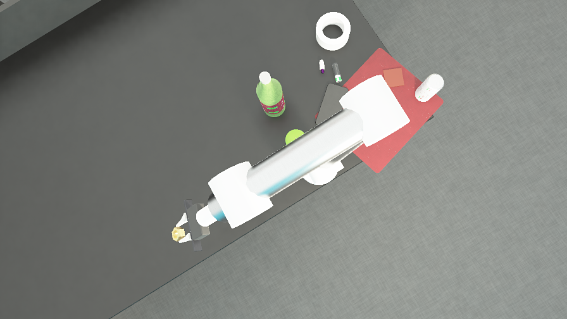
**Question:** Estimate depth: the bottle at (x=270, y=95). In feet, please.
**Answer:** ~3.6 feet

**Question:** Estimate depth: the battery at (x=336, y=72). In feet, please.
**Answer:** ~4.3 feet

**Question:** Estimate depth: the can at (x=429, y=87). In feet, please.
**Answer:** ~3.8 feet

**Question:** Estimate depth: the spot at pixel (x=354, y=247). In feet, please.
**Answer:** ~6.5 feet

